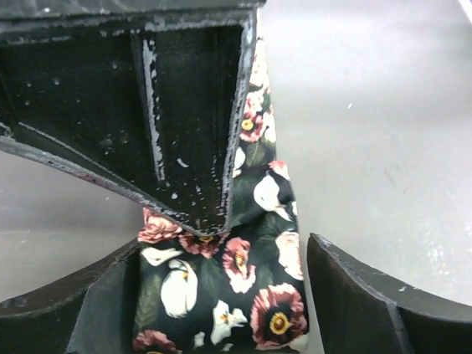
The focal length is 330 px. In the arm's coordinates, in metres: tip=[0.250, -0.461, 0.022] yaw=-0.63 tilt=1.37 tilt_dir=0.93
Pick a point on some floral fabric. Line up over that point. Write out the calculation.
Floral fabric: pixel (221, 296)
Where the gripper would land: (228, 243)
Offset right in the picture ≈ -0.004 m
Offset up in the picture ≈ -0.029 m
Picture right, in the arm's axes = (cos(yaw), sin(yaw)) = (cos(-0.63), sin(-0.63)) = (0.808, -0.589)
Picture up, in the arm's axes = (-sin(yaw), cos(yaw)) = (0.589, 0.808)
Move = offset right × picture right + offset up × picture up = -0.004 × (0.808, -0.589) + (-0.029) × (0.589, 0.808) = (-0.020, -0.021) m
Goal = tip + move = (0.250, -0.461) + (-0.020, -0.021) = (0.230, -0.482) m
Length of the move = √((-0.020)² + (-0.021)²) = 0.029 m
Already lined up (within 0.02 m)? 0.029 ≥ 0.02, so no
